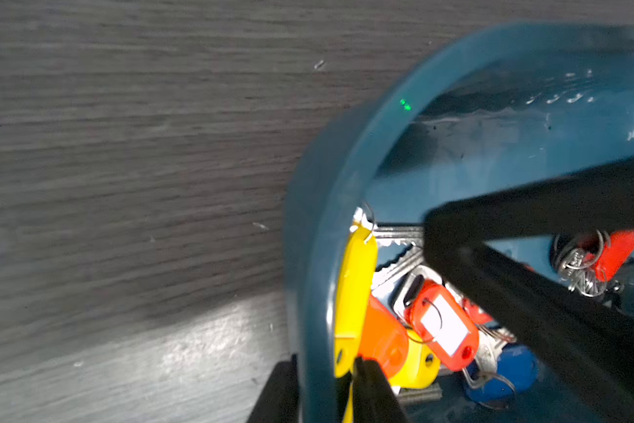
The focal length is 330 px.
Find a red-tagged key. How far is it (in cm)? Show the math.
Position in the image: (438, 317)
Opposite edges: (424, 340), (463, 309)
Apparent size = √((463 - 424)² + (340 - 309)²) = 50 px
Real size ≈ 2.0 cm
Depth = focal length · real size / apparent size = 330 · 2.0 / 50 = 13.2 cm
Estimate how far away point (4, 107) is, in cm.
8.5
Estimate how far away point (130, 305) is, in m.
0.104
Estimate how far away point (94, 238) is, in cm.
9.7
